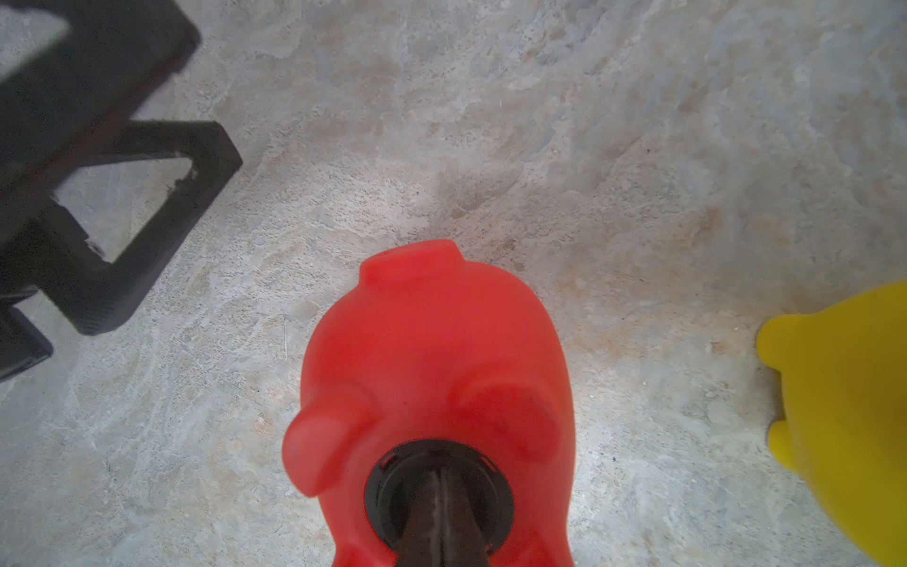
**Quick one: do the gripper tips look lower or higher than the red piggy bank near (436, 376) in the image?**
In the image, the gripper tips appear lower than the red piggy bank near (436, 376).

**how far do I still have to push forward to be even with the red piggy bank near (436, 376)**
8 millimetres.

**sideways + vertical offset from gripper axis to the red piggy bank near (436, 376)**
Left: 1 millimetre, then up: 30 millimetres.

